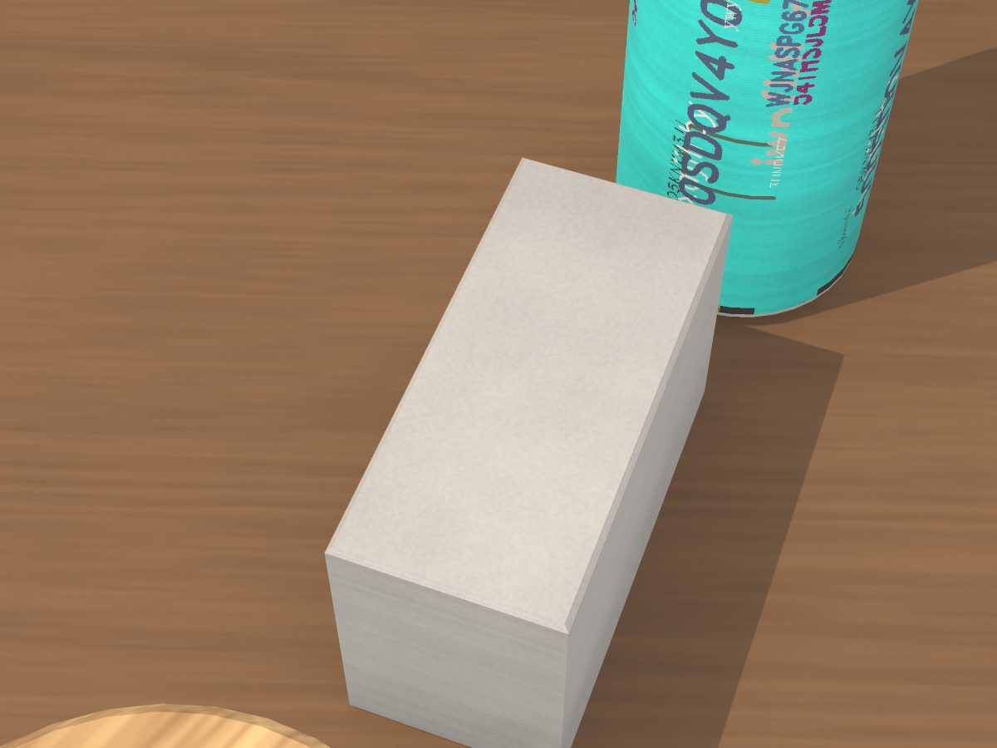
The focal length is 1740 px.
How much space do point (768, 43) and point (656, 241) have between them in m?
0.04

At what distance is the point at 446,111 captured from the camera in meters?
0.41

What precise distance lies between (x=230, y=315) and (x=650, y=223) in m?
0.10

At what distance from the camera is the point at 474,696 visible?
0.29 metres

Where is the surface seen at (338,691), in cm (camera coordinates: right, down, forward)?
(-2.9, 5.8, 31.8)

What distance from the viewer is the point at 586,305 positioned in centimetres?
29.9

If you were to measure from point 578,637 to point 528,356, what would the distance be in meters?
0.05

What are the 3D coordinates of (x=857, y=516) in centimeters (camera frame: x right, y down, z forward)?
(7.0, 2.8, 34.0)

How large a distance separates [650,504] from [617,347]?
39 mm

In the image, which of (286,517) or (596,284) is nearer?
(596,284)

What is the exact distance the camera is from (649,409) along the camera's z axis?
0.938 feet

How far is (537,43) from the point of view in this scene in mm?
418

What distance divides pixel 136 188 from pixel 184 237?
0.02m

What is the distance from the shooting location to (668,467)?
0.33 meters

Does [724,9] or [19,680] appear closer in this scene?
[724,9]

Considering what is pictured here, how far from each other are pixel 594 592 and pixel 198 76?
19.1cm

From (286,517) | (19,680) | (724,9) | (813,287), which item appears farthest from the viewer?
(813,287)

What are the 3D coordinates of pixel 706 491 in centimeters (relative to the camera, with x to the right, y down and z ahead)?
(4.1, 2.3, 34.3)

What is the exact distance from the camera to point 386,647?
0.29 metres

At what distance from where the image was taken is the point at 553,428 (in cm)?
28.4

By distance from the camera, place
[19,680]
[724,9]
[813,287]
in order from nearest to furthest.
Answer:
[724,9] < [19,680] < [813,287]

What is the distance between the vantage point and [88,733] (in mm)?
212

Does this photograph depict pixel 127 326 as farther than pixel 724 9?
Yes
